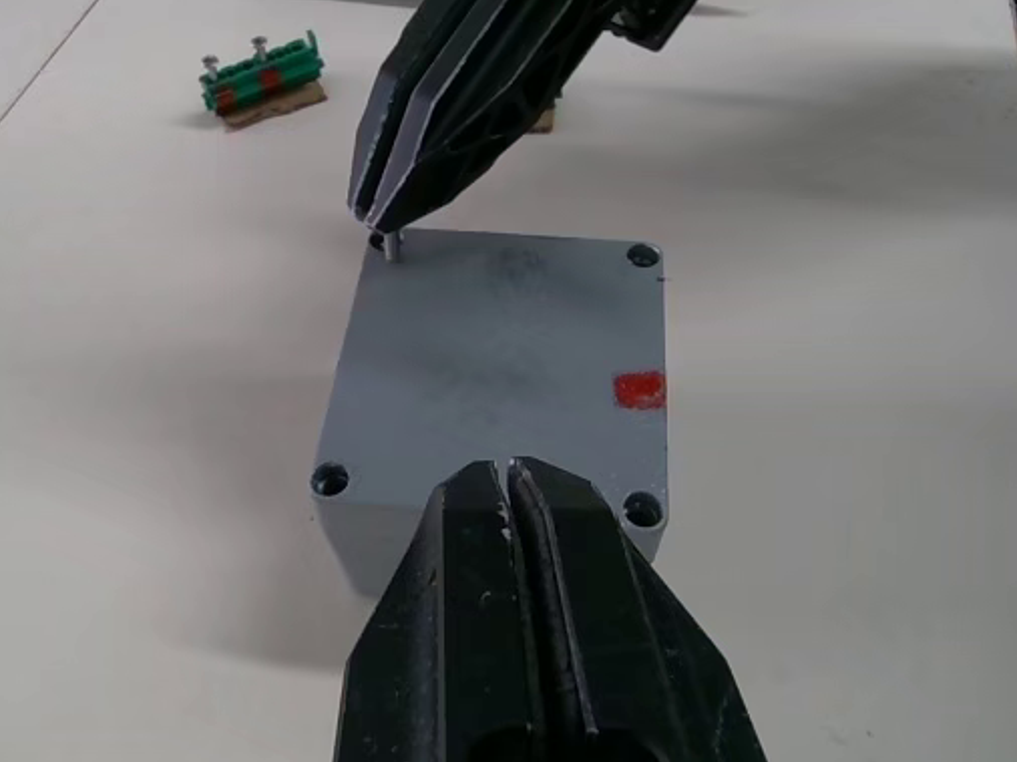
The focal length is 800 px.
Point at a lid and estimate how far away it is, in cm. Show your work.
Location: (507, 372)
Edge pixels: (327, 415), (666, 409)
Apparent size = √((666 − 327)² + (415 − 409)²) = 339 px
Real size ≈ 6.8 cm
Distance from the camera = focal length × real size / apparent size = 800 × 6.8 / 339 = 16.0 cm
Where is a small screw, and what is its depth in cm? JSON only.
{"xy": [388, 250], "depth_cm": 17.9}
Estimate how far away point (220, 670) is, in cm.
19.9
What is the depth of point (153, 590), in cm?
21.2
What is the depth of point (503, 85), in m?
0.15
